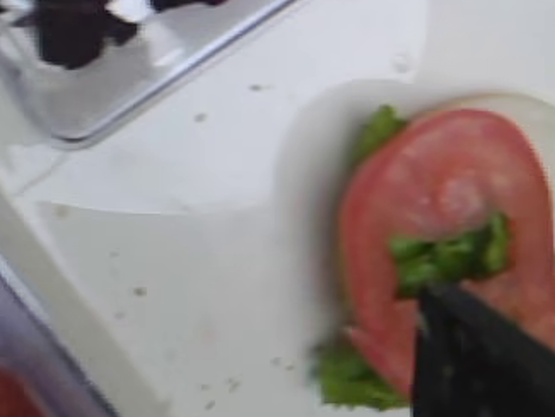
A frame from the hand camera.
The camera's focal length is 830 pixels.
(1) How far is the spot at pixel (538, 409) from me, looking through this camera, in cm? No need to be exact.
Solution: 9 cm.
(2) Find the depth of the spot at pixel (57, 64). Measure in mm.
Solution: 205 mm.
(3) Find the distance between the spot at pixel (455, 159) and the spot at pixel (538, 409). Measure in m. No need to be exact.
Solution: 0.15 m.
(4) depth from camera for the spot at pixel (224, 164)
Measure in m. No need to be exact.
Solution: 0.24 m.
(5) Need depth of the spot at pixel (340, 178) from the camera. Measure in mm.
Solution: 249 mm.
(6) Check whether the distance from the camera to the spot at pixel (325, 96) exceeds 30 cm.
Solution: No.
